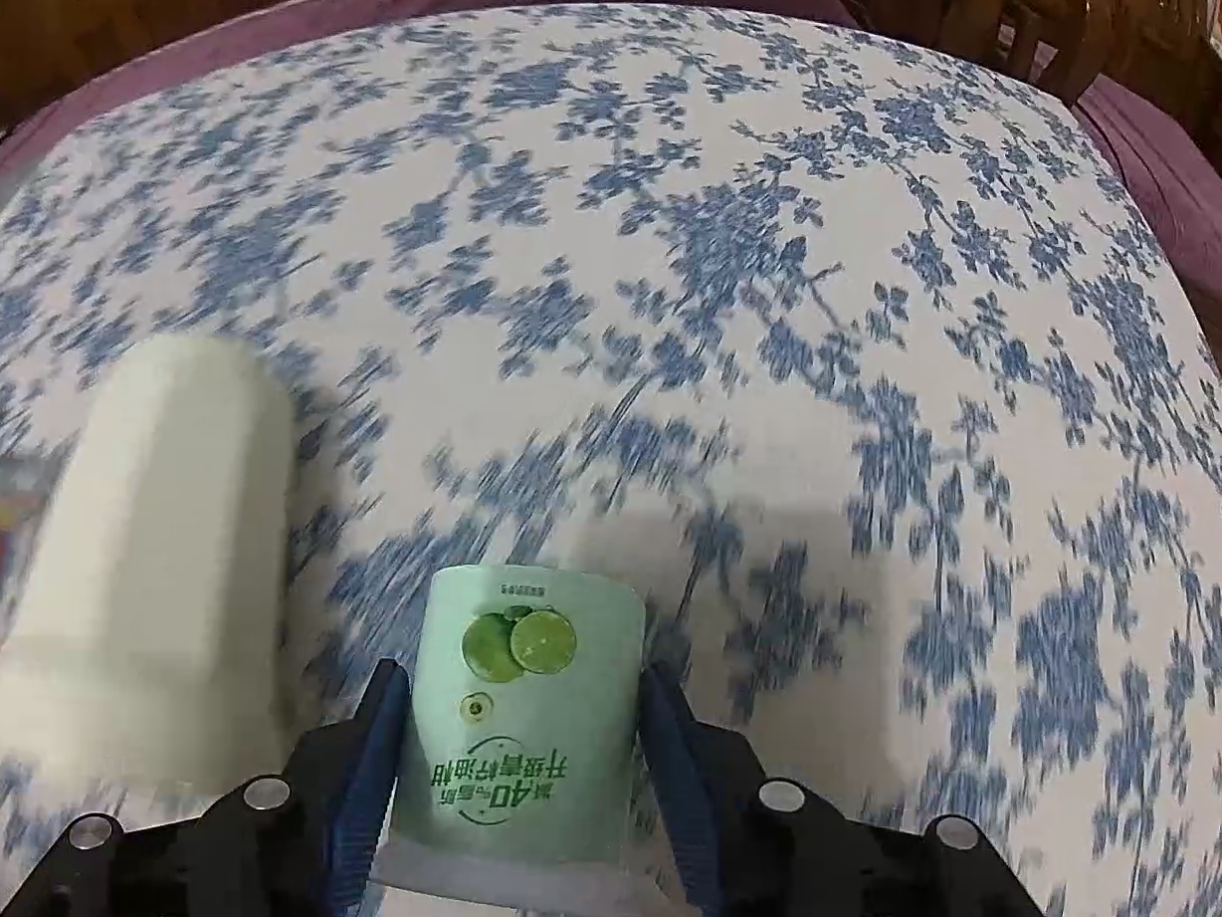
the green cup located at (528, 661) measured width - 4.0 centimeters.
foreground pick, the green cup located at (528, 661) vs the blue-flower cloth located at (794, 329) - The green cup.
